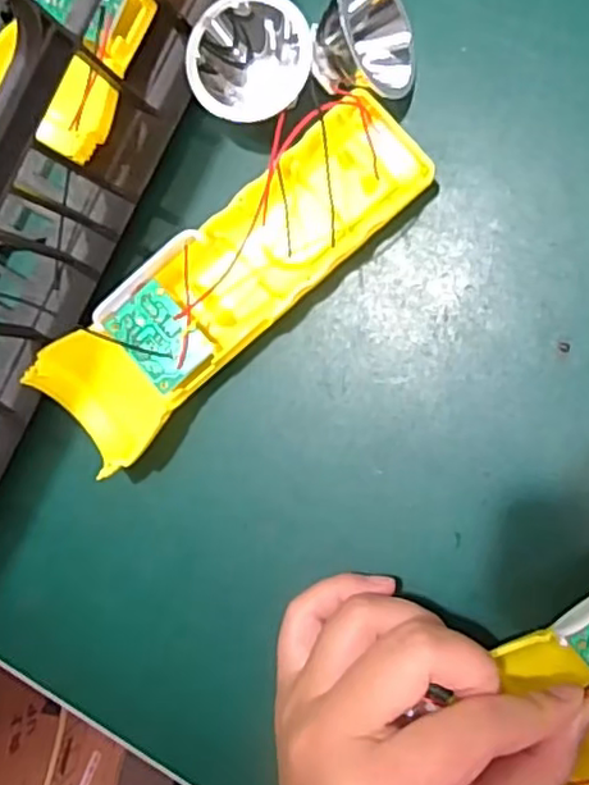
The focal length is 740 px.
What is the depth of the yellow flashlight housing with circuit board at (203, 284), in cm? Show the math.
Edge pixels: (73, 419), (395, 123)
Physical size ≈ 16.2 cm
Size in the image = √((395 - 73)² + (419 - 123)²) = 437 px
Depth = focal length · physical size / size in the image = 740 · 16.2 / 437 = 27.4 cm
